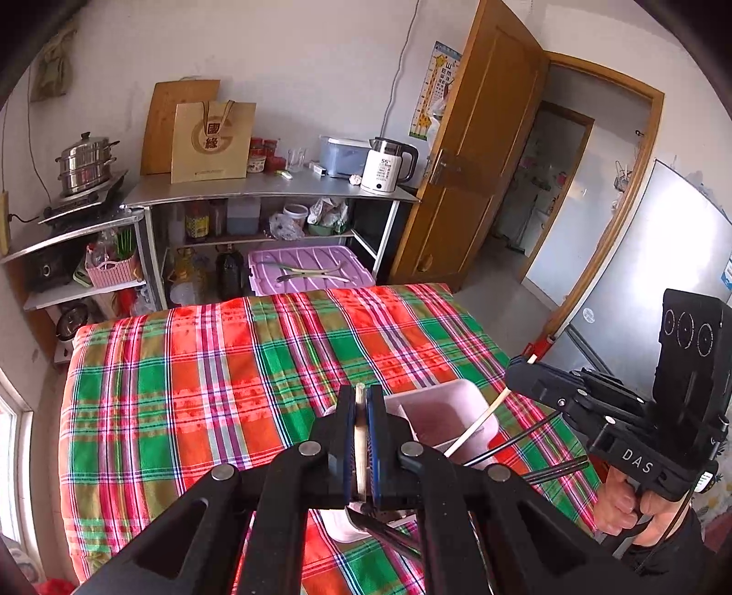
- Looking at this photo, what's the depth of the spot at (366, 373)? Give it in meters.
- 0.409 meters
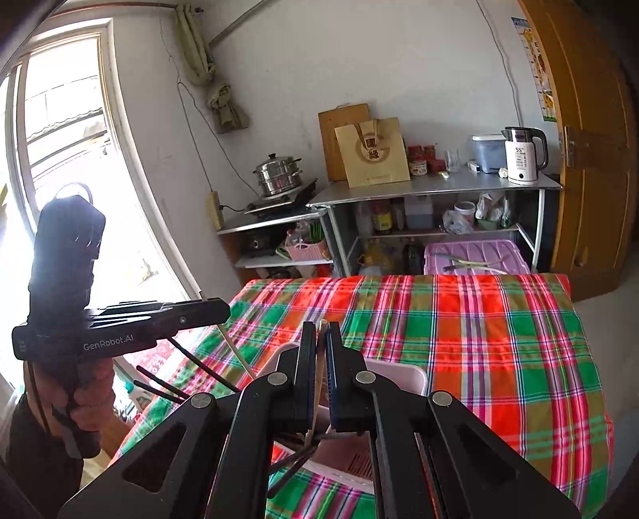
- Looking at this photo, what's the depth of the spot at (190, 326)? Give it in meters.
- 0.156 meters
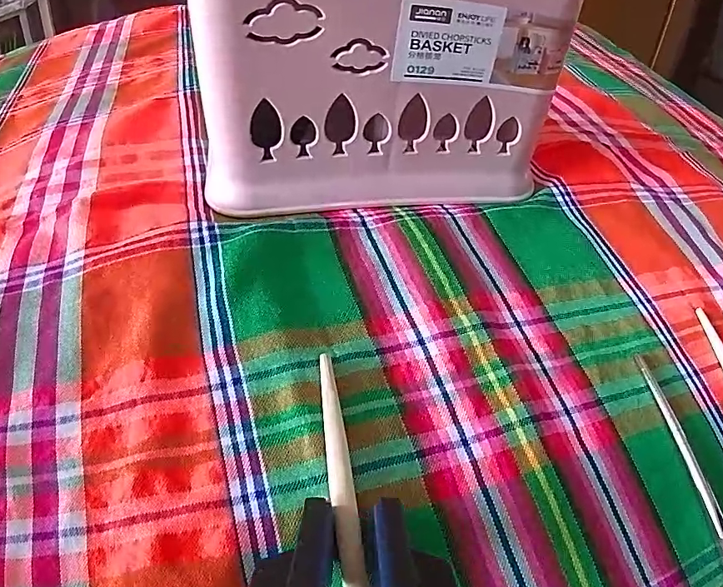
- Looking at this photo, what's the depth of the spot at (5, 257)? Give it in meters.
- 0.175 meters
